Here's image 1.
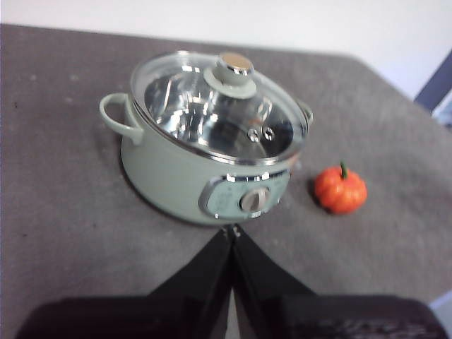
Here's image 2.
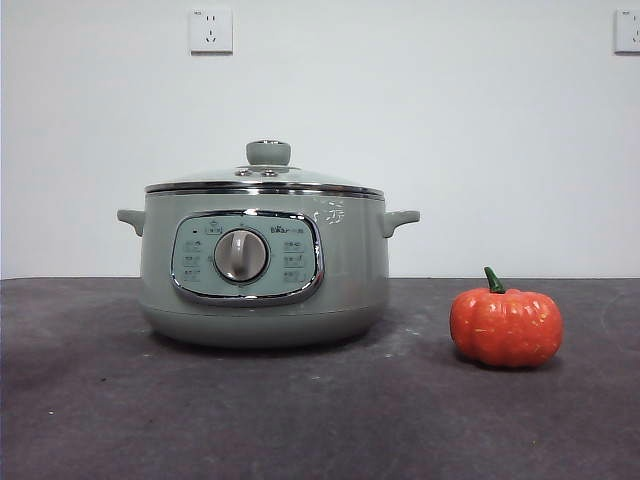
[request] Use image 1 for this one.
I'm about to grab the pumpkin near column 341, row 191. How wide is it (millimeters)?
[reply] 80 mm
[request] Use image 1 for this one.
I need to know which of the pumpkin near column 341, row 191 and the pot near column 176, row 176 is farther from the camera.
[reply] the pumpkin
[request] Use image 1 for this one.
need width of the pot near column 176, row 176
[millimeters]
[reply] 245 mm
